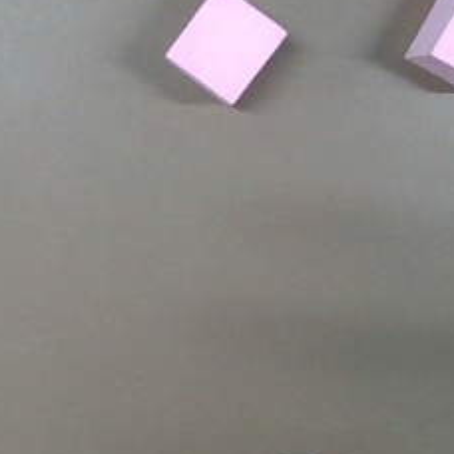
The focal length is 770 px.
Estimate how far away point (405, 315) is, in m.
0.64
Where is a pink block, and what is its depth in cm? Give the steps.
Position in the image: (229, 40)
Edge pixels: (197, 82), (252, 9)
Size in pixels = sqrt((252 - 197)^2 + (82 - 9)^2) = 91 px
Real size ≈ 6.3 cm
Distance from the camera = focal length * real size / size in pixels = 770 * 6.3 / 91 = 53.3 cm
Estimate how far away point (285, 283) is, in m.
0.63
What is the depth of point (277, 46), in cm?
54.3
